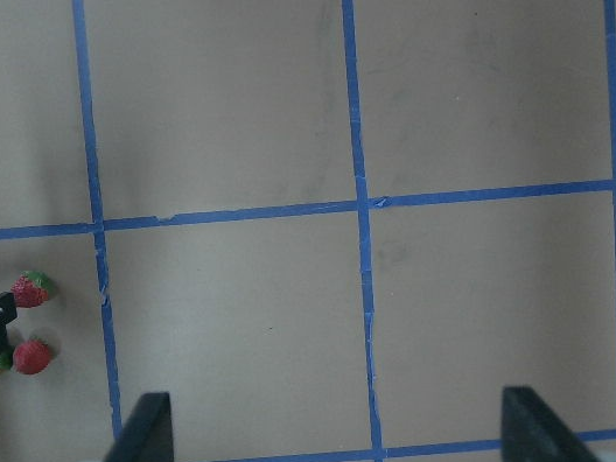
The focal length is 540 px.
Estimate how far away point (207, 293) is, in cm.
50.4
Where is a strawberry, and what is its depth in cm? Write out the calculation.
Location: (32, 356)
Opposite edges: (19, 345), (42, 368)
Span in the image = √((42 − 19)² + (368 − 345)²) = 33 px
Actual span ≈ 2.9 cm
Depth = focal length × actual span / span in the image = 540 × 2.9 / 33 = 47.5 cm
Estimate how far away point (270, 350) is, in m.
0.507
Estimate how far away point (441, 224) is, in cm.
50.1
